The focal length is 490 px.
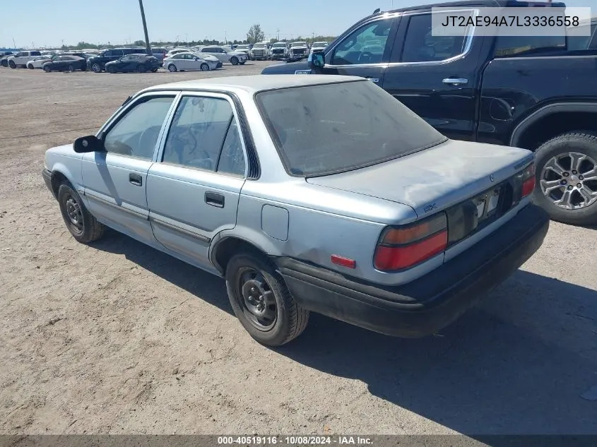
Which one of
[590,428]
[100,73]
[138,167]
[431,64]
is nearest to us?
[590,428]

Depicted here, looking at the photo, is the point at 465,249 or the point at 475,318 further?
the point at 475,318

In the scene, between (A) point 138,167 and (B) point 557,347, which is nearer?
(B) point 557,347

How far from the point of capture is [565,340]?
310 cm

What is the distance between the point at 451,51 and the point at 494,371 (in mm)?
3660

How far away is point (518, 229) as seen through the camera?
121 inches

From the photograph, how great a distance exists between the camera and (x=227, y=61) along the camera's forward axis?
42594mm

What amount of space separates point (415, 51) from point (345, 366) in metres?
3.96

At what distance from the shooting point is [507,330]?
10.6ft

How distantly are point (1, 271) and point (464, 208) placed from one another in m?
4.18

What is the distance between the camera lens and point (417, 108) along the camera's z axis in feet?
18.1

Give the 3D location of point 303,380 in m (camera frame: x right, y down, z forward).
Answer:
(0.03, 0.93, 2.90)

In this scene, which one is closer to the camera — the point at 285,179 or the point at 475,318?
the point at 285,179

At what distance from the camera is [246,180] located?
2.94 meters

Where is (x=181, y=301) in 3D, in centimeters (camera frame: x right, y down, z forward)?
(-92, 62, 386)

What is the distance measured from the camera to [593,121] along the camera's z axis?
14.9ft

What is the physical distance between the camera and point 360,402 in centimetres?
270

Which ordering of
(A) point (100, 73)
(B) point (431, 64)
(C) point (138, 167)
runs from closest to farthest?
(C) point (138, 167) → (B) point (431, 64) → (A) point (100, 73)

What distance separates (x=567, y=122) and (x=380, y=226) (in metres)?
3.39

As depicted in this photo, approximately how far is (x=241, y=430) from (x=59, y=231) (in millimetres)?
3892

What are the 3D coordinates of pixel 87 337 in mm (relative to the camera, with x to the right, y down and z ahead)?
(-1492, 808, 3465)

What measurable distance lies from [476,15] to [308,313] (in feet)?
13.1

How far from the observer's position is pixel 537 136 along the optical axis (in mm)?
4957
